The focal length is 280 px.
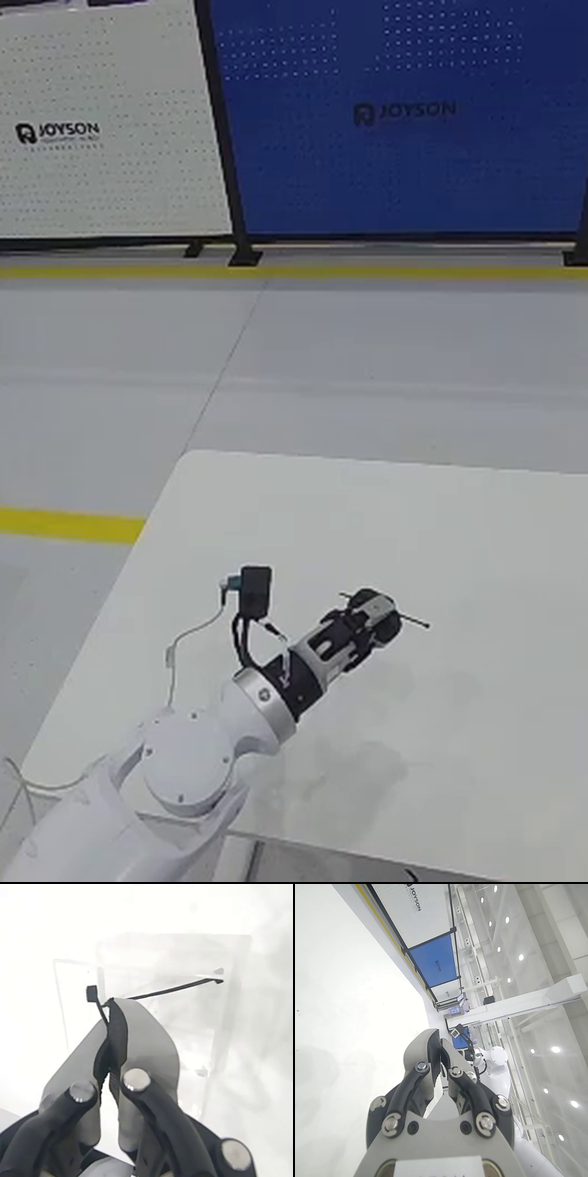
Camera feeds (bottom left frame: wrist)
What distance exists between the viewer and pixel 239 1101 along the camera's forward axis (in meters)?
0.194

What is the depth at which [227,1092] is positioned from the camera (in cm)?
19.4

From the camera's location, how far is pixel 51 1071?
0.257 m

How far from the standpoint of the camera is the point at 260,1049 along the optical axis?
170mm

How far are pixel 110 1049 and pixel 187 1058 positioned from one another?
0.306 ft

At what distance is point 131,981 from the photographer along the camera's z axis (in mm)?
177

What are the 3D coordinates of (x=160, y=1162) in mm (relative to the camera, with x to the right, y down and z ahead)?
(4, 36, 74)

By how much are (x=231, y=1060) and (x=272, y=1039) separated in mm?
29

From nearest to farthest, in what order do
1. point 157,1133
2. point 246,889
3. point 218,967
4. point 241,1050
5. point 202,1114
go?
1. point 157,1133
2. point 246,889
3. point 218,967
4. point 241,1050
5. point 202,1114

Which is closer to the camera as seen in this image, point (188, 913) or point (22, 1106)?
point (188, 913)

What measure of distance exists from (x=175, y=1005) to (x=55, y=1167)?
12.5 cm

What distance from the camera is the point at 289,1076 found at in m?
0.172

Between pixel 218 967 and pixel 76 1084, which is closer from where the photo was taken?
pixel 76 1084

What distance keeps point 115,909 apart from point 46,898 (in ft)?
0.172

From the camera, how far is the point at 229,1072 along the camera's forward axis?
0.185 m

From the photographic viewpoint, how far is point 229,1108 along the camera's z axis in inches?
7.86

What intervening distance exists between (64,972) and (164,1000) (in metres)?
0.080

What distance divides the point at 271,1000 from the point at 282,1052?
34 millimetres

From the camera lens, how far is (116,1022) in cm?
10.6

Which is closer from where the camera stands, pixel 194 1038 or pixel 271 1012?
pixel 271 1012

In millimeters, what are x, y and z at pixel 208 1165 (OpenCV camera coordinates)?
(15, 32, 67)

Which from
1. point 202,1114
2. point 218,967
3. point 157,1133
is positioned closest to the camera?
point 157,1133

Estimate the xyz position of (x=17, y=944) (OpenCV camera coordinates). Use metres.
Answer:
(-0.102, -0.070, 0.195)
